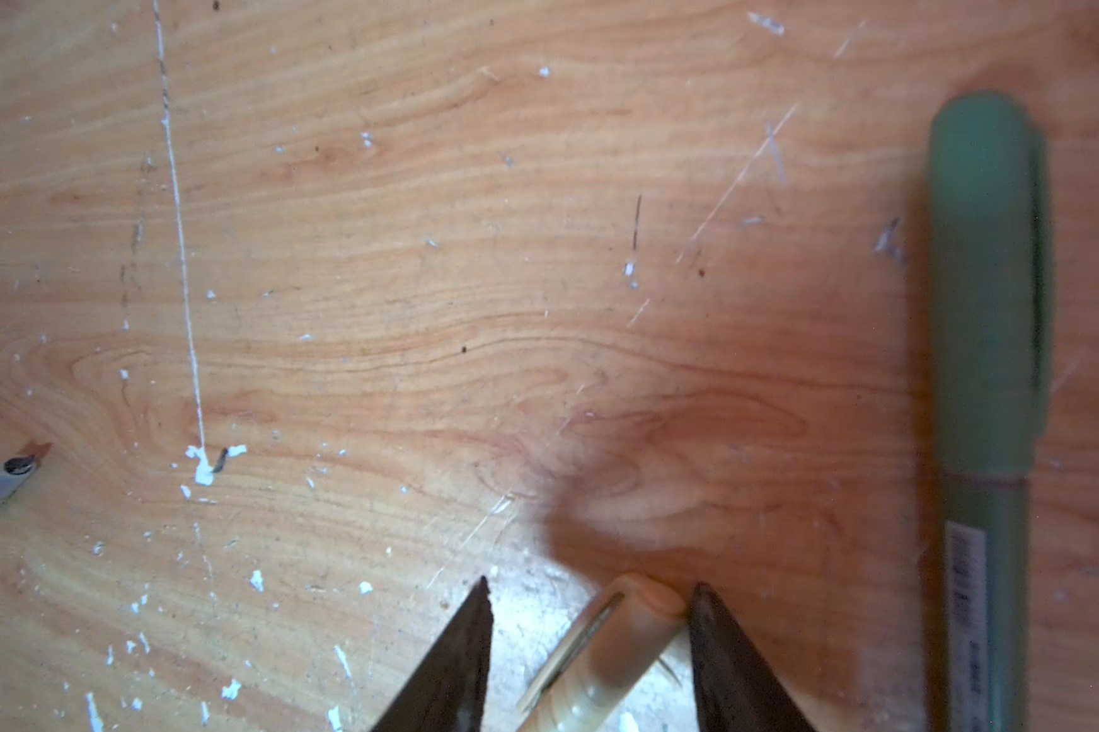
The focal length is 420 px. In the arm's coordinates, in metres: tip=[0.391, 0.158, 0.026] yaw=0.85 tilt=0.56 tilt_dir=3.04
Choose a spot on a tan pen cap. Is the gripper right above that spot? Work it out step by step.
Tan pen cap: pixel (601, 661)
Spot straight below the gripper: (604, 596)
Error right in the image: about 0.001 m
Error up in the image: about -0.011 m
Image right, in the arm's axes = (cos(yaw), sin(yaw)) = (cos(0.85), sin(0.85)) = (0.660, 0.751)
Image up, in the arm's axes = (-sin(yaw), cos(yaw)) = (-0.751, 0.660)
Move = error right * image right + error up * image up = 0.001 * (0.660, 0.751) + (-0.011) * (-0.751, 0.660) = (0.009, -0.007) m
Goal = tip + move = (0.391, 0.158) + (0.009, -0.007) = (0.400, 0.151) m
Distance to move = sqrt(0.009^2 + (-0.007)^2) = 0.011 m
Lined up (within 0.02 m)? 0.011 < 0.02, so yes
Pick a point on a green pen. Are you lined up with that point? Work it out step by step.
Green pen: pixel (983, 622)
Spot straight below the gripper: (604, 596)
Error right in the image: about 0.069 m
Error up in the image: about 0.011 m, ignoring height (the point only appears below the landing spot because of the viewpoint)
Image right, in the arm's axes = (cos(yaw), sin(yaw)) = (cos(0.85), sin(0.85)) = (0.660, 0.751)
Image up, in the arm's axes = (-sin(yaw), cos(yaw)) = (-0.751, 0.660)
Move = error right * image right + error up * image up = 0.069 * (0.660, 0.751) + 0.011 * (-0.751, 0.660) = (0.037, 0.059) m
Goal = tip + move = (0.391, 0.158) + (0.037, 0.059) = (0.428, 0.217) m
Distance to move = sqrt(0.037^2 + 0.059^2) = 0.070 m
Lined up (within 0.02 m)? 0.070 >= 0.02, so no
